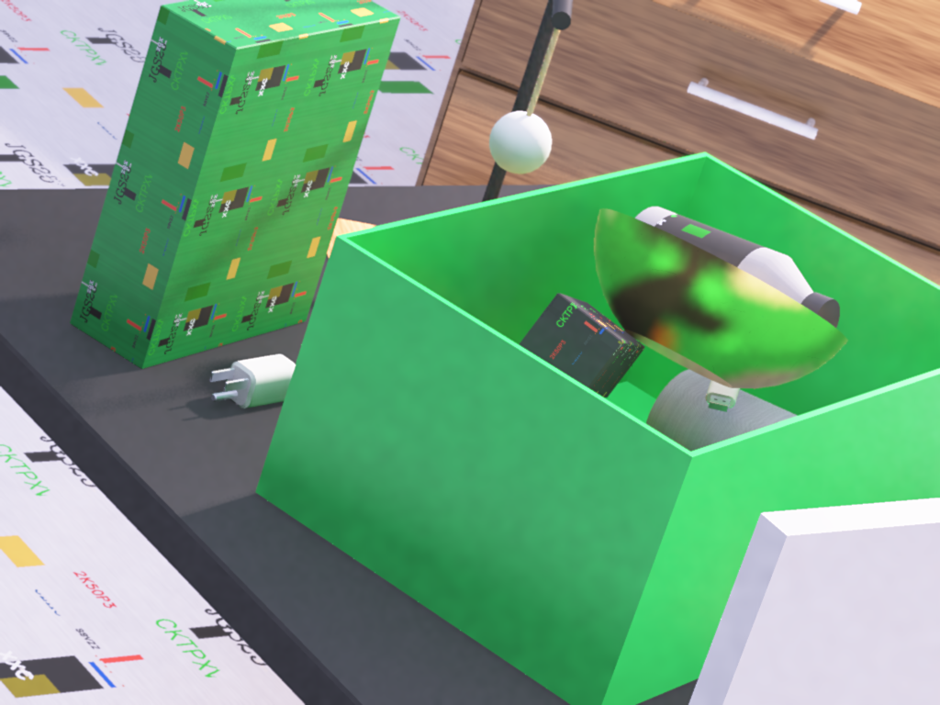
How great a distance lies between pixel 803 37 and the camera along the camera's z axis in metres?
3.692

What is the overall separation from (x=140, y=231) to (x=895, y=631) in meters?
0.640

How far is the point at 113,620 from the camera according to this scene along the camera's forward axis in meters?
3.322

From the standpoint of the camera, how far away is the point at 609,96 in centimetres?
383.6

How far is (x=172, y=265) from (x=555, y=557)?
342 mm

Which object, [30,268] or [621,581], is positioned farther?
[30,268]

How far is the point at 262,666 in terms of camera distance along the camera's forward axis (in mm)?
3326

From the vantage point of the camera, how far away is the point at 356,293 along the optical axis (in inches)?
85.17

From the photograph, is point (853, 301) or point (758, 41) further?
point (758, 41)

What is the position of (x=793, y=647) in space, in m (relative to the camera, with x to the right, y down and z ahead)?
(0.154, 0.141, 1.825)

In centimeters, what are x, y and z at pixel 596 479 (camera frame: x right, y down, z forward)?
(6.9, 6.9, 208.4)

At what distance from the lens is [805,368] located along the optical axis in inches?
89.79

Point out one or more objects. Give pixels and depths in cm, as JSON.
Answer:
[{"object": "bowl", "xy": [706, 308], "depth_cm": 223.5}, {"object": "charger", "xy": [255, 381], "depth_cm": 231.8}]

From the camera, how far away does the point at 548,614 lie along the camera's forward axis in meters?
2.119

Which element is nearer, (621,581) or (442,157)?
(621,581)

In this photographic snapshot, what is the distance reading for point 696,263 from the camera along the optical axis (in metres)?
2.229

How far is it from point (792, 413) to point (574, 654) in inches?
12.64

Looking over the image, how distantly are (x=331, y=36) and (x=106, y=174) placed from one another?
6.157ft
